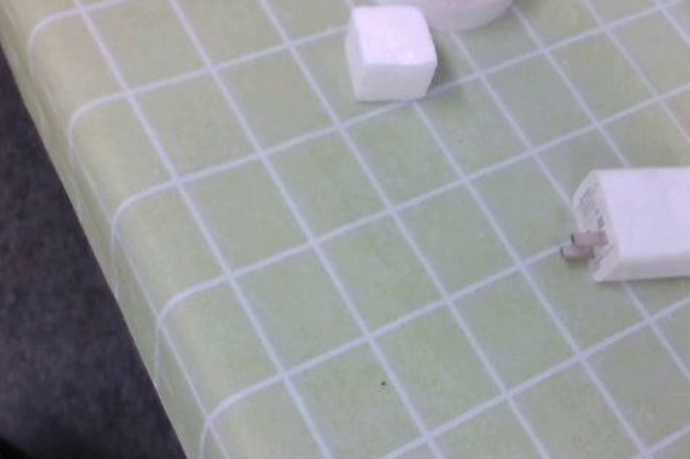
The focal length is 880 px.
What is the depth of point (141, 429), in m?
0.836
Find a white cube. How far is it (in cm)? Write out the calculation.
Pixel: (388, 42)
Opposite edges: (391, 6), (391, 99)
Span in pixels = 99 − 6 = 93 px
Actual span ≈ 4.0 cm
Depth = focal length × actual span ÷ span in pixels = 880 × 4.0 ÷ 93 = 37.8 cm
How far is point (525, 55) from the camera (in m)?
0.430
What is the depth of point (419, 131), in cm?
39.9
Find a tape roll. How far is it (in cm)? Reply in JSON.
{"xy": [449, 9], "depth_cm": 41.7}
